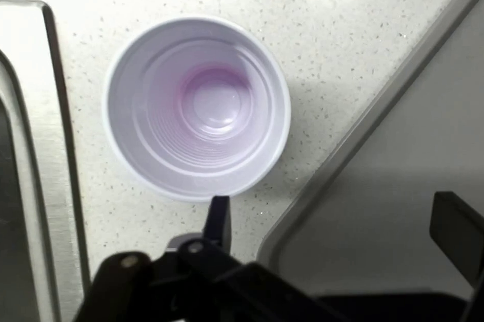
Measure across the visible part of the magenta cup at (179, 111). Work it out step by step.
Actual size ≈ 9.1 cm
Endpoints: (105, 126), (288, 90)
Size in pixels = √((288 − 105)² + (126 − 90)²) = 187 px
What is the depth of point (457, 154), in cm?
31.0
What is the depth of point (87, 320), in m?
0.084
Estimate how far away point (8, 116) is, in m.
0.302
